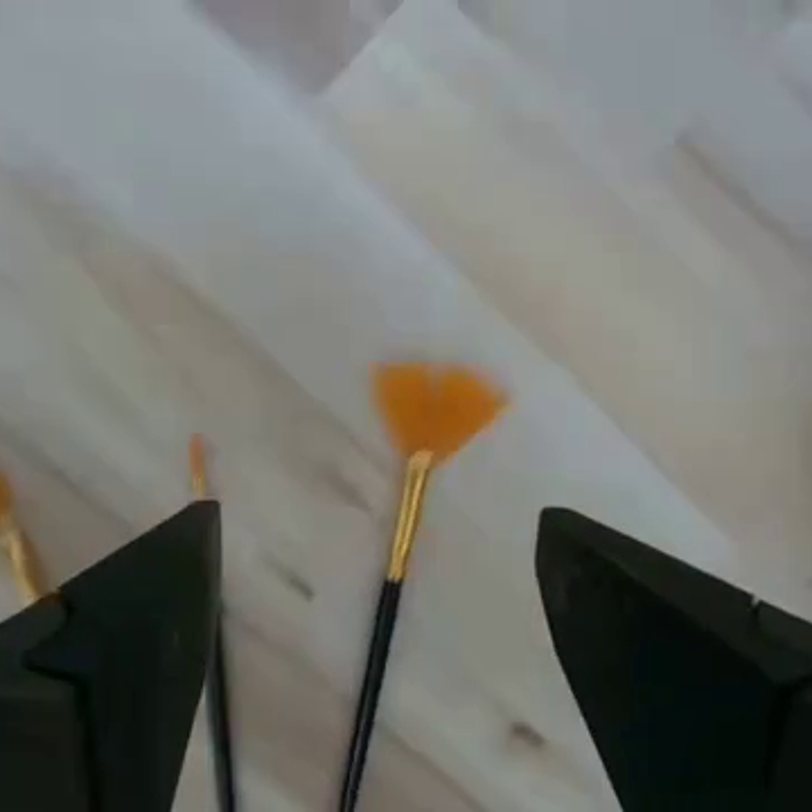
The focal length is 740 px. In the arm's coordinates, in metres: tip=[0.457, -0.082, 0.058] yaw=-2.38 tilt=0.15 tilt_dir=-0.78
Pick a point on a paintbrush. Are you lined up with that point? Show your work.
Paintbrush: pixel (440, 404)
Spot straight below the gripper: (361, 427)
Error right in the image ≈ 0.018 m
Error up in the image ≈ 0.005 m
Image right, in the arm's axes = (cos(yaw), sin(yaw)) = (cos(-2.38), sin(-2.38)) = (-0.724, -0.690)
Image up, in the arm's axes = (-sin(yaw), cos(yaw)) = (0.690, -0.724)
Move = error right × image right + error up × image up = 0.018 × (-0.724, -0.690) + 0.005 × (0.690, -0.724) = (-0.010, -0.016) m
Goal = tip + move = (0.457, -0.082) + (-0.010, -0.016) = (0.447, -0.098) m
Distance to move = √((-0.010)² + (-0.016)²) = 0.019 m
Lined up (within 0.02 m)? 0.019 < 0.02, so yes
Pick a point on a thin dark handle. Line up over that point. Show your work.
Thin dark handle: pixel (386, 616)
Spot straight below the gripper: (361, 427)
Error right in the image ≈ 0.007 m
Error up in the image ≈ -0.049 m
Image right, in the arm's axes = (cos(yaw), sin(yaw)) = (cos(-2.38), sin(-2.38)) = (-0.724, -0.690)
Image up, in the arm's axes = (-sin(yaw), cos(yaw)) = (0.690, -0.724)
Move = error right × image right + error up × image up = 0.007 × (-0.724, -0.690) + (-0.049) × (0.690, -0.724) = (-0.039, 0.031) m
Goal = tip + move = (0.457, -0.082) + (-0.039, 0.031) = (0.418, -0.051) m
Distance to move = √((-0.039)² + 0.031²) = 0.050 m
Lined up before moving (within 0.02 m)? 0.050 ≥ 0.02, so no
